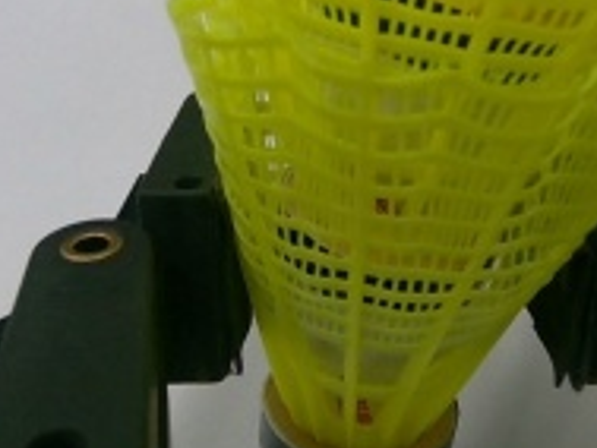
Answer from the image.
Find out if pixel column 156, row 336 is farther than 4 cm from the camera Answer: yes
Depth of pixel column 225, row 263 from the viewer? (Unit: cm) Just the number. Answer: 8.7
How far back from the lens is pixel column 222, row 269? (Unit: cm) Just the number. Answer: 8.7
If you stretched a string from pixel column 222, row 269 straight to pixel column 431, row 288, how long would it be? (Unit: cm) Just the number. Answer: 2.7
the camera and pixel column 349, row 269 more than 13 cm apart? Answer: no
what is distance of pixel column 431, row 288 to the camera
(Unit: cm) Just the number. Answer: 7.4
Looking at this photo, what's the depth of pixel column 156, row 260? (Unit: cm) Just the number. Answer: 8.0
